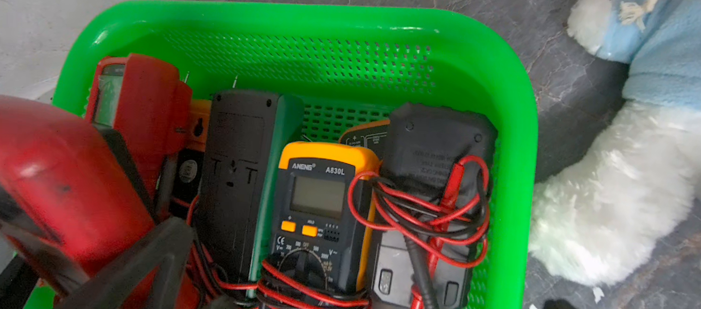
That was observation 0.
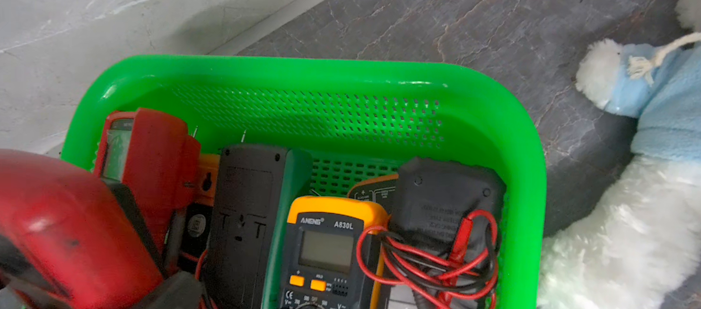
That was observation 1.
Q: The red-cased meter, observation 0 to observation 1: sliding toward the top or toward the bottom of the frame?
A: toward the bottom
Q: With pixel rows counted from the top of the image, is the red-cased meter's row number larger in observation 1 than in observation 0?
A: yes
